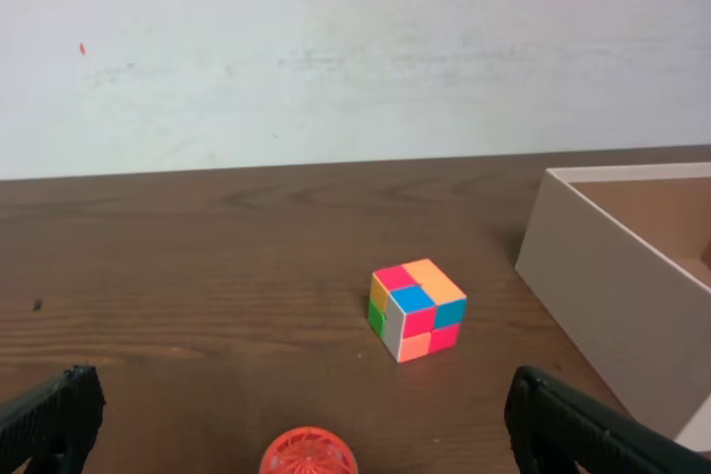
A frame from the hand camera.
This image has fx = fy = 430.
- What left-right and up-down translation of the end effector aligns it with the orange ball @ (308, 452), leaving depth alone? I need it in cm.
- Right 0.7 cm, down 13.3 cm
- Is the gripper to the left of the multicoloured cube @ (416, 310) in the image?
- Yes
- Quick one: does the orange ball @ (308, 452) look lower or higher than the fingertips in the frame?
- Lower
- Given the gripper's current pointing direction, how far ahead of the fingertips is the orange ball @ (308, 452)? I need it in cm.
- 8.5 cm
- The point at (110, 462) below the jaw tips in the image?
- Yes
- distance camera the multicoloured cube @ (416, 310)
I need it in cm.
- 28.6 cm
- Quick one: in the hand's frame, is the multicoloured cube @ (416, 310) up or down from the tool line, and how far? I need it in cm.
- Down 9.7 cm
